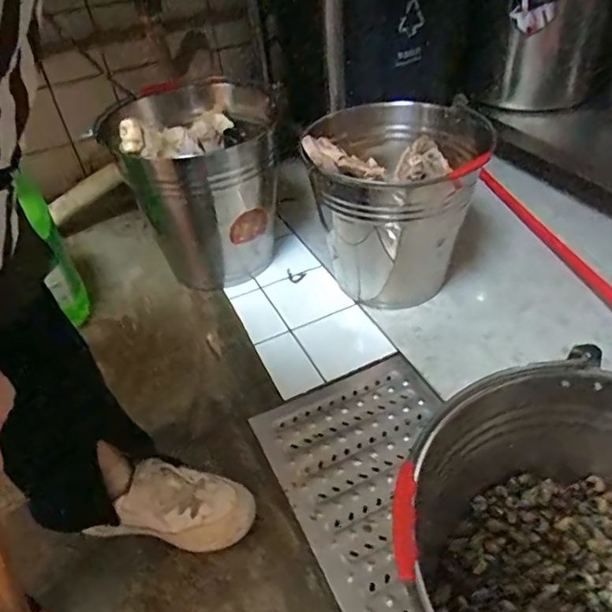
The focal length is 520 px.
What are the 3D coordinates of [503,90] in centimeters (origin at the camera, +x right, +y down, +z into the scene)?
(47.4, -51.8, 124.6)

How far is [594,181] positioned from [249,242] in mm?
709

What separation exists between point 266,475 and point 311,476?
0.065 metres

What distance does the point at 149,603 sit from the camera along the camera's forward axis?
2.112 ft

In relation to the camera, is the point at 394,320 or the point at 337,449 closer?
the point at 337,449

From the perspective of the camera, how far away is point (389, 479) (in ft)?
2.412

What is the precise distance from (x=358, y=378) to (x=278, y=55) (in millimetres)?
862

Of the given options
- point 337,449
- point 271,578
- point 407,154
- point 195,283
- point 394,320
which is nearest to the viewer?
point 271,578

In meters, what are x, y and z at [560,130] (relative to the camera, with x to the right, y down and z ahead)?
(0.555, -0.383, 1.133)

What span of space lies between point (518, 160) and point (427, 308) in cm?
54.1

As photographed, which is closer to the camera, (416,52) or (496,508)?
(496,508)

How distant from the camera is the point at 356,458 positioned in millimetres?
771

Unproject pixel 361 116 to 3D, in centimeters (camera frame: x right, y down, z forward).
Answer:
(10.5, -35.8, 98.0)

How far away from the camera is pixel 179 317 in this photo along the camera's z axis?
41.39 inches

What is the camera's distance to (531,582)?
0.518m

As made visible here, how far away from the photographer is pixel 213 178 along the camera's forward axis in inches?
37.88

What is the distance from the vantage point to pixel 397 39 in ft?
3.641

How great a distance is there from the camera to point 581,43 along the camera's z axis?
104.1cm

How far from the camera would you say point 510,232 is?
45.29 inches

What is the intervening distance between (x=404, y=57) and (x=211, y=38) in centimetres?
46.7

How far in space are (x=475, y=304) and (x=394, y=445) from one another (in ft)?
1.282

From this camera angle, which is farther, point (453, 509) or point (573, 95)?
point (573, 95)

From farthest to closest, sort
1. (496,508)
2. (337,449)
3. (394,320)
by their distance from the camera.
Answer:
1. (394,320)
2. (337,449)
3. (496,508)
